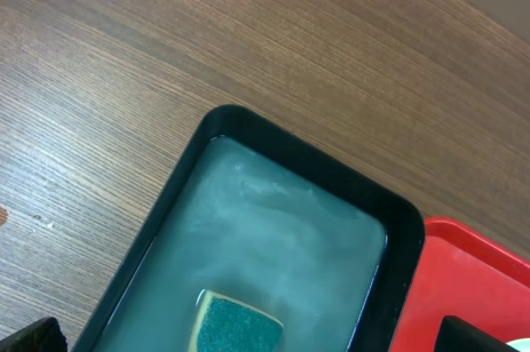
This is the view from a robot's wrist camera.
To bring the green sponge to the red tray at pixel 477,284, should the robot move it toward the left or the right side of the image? Right.
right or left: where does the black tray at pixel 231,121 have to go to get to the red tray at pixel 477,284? Right.
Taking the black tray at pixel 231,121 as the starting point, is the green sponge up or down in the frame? Down.
